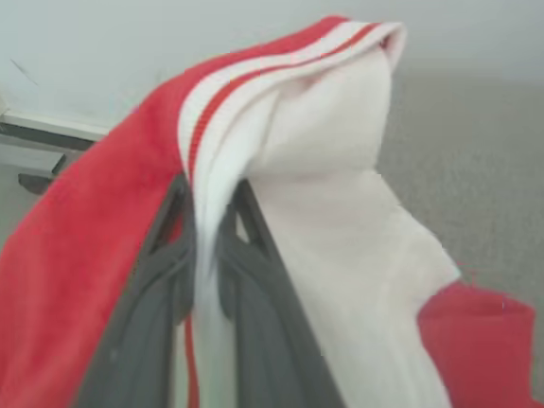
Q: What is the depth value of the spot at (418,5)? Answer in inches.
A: approx. 16.6 inches
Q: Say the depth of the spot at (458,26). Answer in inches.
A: approx. 16.8 inches
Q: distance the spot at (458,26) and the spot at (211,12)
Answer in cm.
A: approx. 24.3 centimetres
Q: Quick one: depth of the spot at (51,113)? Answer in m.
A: approx. 0.687 metres
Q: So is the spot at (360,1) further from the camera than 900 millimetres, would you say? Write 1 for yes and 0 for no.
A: 0
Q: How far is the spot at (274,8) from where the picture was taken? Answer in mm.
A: approx. 461 millimetres
